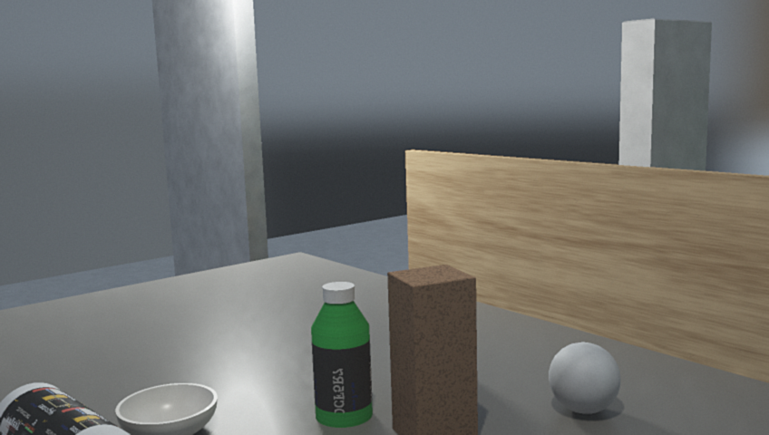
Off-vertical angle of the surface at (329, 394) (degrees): 0
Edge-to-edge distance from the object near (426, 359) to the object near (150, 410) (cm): 16.4
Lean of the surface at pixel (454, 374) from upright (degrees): 0
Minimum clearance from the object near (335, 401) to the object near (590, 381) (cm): 17.0
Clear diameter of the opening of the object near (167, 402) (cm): 8.6
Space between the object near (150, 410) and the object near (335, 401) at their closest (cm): 9.1
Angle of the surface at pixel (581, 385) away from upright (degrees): 9
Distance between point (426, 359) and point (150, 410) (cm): 28.8
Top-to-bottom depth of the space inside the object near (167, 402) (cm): 2.7
